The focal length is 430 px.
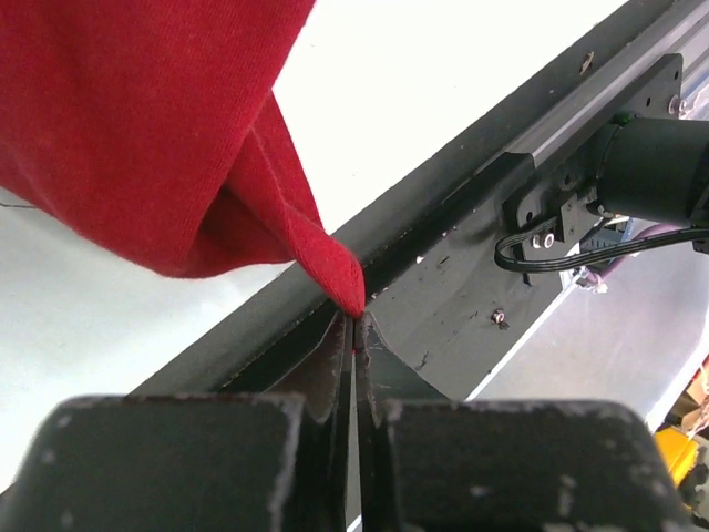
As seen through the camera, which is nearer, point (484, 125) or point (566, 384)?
point (484, 125)

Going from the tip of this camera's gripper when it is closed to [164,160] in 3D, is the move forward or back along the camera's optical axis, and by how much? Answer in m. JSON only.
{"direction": "back", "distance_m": 0.044}

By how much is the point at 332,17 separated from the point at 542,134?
0.540 feet

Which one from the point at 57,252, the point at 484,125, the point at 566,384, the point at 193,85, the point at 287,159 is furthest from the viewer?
the point at 566,384

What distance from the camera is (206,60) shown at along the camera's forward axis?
0.10 m

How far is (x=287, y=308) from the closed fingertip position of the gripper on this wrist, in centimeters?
5.1

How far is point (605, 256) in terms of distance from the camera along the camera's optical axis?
0.817 feet

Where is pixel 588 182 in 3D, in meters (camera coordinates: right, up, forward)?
(0.150, 0.057, 0.280)

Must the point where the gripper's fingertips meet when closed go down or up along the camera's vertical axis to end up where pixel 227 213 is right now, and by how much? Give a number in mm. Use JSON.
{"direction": "up", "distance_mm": 35}

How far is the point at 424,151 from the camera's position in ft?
0.68

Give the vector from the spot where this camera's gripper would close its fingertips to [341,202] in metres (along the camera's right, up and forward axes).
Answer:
(-0.005, 0.047, 0.039)

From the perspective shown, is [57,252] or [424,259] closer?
[57,252]

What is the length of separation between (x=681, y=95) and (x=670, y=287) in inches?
9.12

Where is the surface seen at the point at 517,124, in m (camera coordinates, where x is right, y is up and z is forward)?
(0.098, 0.089, 0.265)

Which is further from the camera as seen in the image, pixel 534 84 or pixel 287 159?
pixel 534 84

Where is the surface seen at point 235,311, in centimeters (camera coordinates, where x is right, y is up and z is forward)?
(-5.0, -1.7, 17.5)

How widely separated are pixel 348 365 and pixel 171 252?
0.185 ft

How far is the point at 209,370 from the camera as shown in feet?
0.58

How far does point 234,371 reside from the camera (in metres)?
0.19

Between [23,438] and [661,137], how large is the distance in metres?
0.34

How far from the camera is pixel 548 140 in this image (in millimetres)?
262

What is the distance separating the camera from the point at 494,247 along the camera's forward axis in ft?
0.85

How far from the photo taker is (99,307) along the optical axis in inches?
5.63

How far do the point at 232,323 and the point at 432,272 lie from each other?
10.9cm

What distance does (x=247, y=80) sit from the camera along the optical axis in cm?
10.3

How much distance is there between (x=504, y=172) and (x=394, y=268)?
92 millimetres

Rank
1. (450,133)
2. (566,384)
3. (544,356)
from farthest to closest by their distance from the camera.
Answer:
(566,384) > (544,356) > (450,133)
